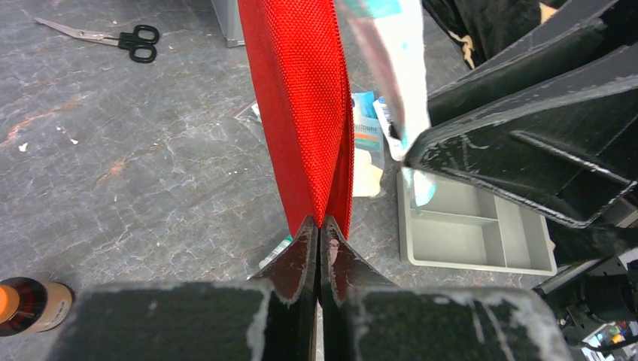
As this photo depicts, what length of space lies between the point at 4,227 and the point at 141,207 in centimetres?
12.5

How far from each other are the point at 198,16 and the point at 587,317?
28.62 inches

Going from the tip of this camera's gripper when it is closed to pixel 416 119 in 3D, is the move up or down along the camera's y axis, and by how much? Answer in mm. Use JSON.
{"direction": "up", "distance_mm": 40}

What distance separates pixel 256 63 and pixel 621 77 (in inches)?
5.10

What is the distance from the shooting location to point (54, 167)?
35.9 cm

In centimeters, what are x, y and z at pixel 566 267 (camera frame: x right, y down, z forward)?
(38.1, 13.5, 50.5)

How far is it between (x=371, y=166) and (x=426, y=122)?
0.34 meters

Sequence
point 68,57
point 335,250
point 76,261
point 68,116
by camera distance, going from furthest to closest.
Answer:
point 68,57 → point 68,116 → point 76,261 → point 335,250

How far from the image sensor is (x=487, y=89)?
12.6 centimetres

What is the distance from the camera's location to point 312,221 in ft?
0.43

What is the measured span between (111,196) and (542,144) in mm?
405

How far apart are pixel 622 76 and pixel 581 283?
0.52 meters

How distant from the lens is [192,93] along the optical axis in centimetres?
43.7

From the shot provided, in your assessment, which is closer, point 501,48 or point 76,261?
point 76,261

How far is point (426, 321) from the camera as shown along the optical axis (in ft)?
0.10

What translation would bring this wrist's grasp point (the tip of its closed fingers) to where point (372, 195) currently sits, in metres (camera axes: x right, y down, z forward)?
(0.069, 0.001, 0.300)

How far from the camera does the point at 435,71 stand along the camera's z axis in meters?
0.58

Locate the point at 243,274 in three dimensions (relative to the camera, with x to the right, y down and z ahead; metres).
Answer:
(-0.093, 0.106, 0.373)

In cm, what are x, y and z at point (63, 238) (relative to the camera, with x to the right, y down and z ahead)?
(-27.4, 6.0, 33.8)

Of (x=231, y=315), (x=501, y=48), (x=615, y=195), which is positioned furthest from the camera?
(x=501, y=48)

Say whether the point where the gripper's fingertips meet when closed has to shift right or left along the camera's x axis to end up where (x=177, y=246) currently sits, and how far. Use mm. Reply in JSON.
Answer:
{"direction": "left", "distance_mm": 164}

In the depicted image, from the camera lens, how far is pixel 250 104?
454mm

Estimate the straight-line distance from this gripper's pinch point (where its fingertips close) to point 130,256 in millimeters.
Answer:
294

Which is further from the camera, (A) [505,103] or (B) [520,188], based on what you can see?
(B) [520,188]

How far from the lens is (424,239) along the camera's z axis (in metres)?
0.45

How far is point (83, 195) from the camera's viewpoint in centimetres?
35.7

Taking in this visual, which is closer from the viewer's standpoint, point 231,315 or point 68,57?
point 231,315
